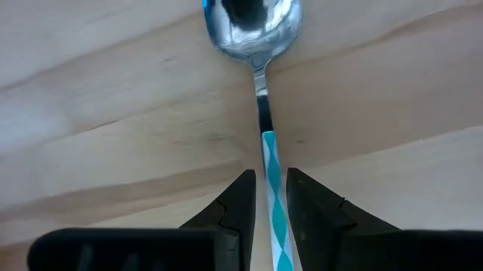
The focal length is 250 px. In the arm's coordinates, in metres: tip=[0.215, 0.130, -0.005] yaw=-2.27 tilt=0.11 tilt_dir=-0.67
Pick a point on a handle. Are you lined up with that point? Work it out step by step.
Handle: at (272, 184)
Spot straight below the gripper: (265, 175)
Offset right in the picture ≈ 0.002 m
Offset up in the picture ≈ -0.004 m
Picture right, in the arm's axes = (cos(yaw), sin(yaw)) = (cos(-2.27), sin(-2.27)) = (-0.644, -0.765)
Picture up, in the arm's axes = (-sin(yaw), cos(yaw)) = (0.765, -0.644)
Move = offset right · picture right + offset up · picture up = 0.002 · (-0.644, -0.765) + (-0.004) · (0.765, -0.644) = (-0.004, 0.001) m
Goal = tip + move = (0.215, 0.130) + (-0.004, 0.001) = (0.211, 0.131) m
Length of the move = √((-0.004)² + 0.001²) = 0.004 m
Lined up (within 0.02 m)? 0.004 < 0.02, so yes
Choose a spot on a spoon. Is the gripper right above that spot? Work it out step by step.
Spoon: at (255, 30)
Spot straight below the gripper: (265, 175)
Offset right in the picture ≈ -0.006 m
Offset up in the picture ≈ 0.063 m
Picture right, in the arm's axes = (cos(yaw), sin(yaw)) = (cos(-2.27), sin(-2.27)) = (-0.644, -0.765)
Picture up, in the arm's axes = (-sin(yaw), cos(yaw)) = (0.765, -0.644)
Move = offset right · picture right + offset up · picture up = -0.006 · (-0.644, -0.765) + 0.063 · (0.765, -0.644) = (0.052, -0.036) m
Goal = tip + move = (0.215, 0.130) + (0.052, -0.036) = (0.267, 0.094) m
Length of the move = √(0.052² + (-0.036)²) = 0.063 m
Lined up (within 0.02 m)? 0.063 ≥ 0.02, so no
